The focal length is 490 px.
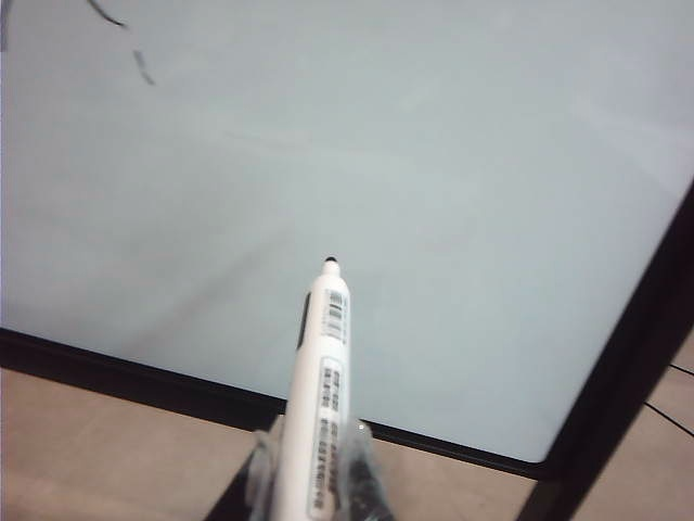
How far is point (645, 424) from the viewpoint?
147.4 centimetres

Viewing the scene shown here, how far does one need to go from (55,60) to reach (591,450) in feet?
1.468

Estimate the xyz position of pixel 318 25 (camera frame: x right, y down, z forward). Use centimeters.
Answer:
(-1.9, -12.7, 26.9)

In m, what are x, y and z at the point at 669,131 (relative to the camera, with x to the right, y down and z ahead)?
(0.169, -0.068, 0.264)

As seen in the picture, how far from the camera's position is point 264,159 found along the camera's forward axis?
1.013ft

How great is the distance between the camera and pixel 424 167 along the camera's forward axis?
0.295m

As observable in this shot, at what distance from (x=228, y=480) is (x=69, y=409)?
44.9 centimetres

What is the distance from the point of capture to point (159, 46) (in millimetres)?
290

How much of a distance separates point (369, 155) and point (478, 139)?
0.210 feet

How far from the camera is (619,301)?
1.032 ft

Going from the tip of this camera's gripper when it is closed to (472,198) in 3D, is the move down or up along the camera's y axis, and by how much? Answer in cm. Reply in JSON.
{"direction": "up", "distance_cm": 7.4}

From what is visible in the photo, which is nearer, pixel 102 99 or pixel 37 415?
pixel 102 99

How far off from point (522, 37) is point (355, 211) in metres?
0.133

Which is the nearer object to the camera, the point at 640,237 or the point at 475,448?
the point at 640,237

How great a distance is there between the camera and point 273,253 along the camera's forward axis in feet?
1.110

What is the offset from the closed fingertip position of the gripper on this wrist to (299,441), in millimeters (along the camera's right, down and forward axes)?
(-2, -1, 3)

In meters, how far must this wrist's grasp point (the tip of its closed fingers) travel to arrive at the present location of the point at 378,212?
0.228

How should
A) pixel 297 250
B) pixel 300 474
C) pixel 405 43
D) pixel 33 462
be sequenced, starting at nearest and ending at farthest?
pixel 300 474 < pixel 405 43 < pixel 297 250 < pixel 33 462

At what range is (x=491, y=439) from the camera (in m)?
0.383

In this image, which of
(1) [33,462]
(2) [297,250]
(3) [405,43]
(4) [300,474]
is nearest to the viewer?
(4) [300,474]

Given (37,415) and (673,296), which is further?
(37,415)

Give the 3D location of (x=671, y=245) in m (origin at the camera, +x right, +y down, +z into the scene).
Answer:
(0.185, -0.008, 0.288)

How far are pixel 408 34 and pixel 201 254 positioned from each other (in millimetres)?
199

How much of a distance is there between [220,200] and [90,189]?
0.094m

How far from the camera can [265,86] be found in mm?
289

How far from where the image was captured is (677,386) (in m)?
1.679

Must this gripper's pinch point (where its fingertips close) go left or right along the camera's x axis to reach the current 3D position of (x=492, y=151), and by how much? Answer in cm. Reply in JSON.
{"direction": "right", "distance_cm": 8.9}
